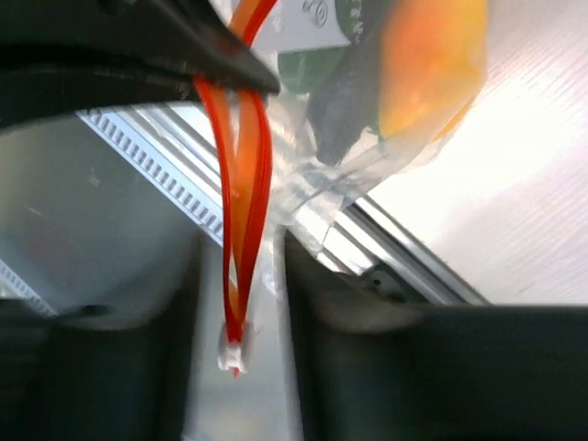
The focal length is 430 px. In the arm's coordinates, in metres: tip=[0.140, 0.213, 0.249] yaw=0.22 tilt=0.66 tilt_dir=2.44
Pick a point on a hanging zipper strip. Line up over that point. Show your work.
Hanging zipper strip: at (246, 172)
Where the gripper would land: (240, 235)
Gap right in the picture: about 0.001 m
Gap up in the picture: about 0.022 m
Picture right, in the arm's axes = (cos(yaw), sin(yaw)) = (cos(0.22), sin(0.22)) = (0.976, 0.218)
Picture up, in the arm's axes = (-sin(yaw), cos(yaw)) = (-0.218, 0.976)
Move = gap right * picture right + gap up * picture up = 0.001 * (0.976, 0.218) + 0.022 * (-0.218, 0.976) = (-0.004, 0.022) m
New position = tip + move = (0.140, 0.213) + (-0.004, 0.022) = (0.136, 0.235) m
Distance to move = sqrt((-0.004)^2 + 0.022^2) = 0.022 m
Lined up before moving (within 0.02 m)? 0.022 >= 0.02, so no
